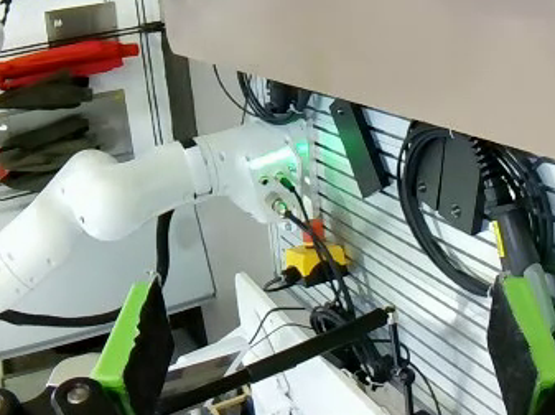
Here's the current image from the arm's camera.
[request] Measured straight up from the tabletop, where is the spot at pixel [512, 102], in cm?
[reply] 0.0
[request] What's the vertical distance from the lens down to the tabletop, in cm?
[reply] 30.1
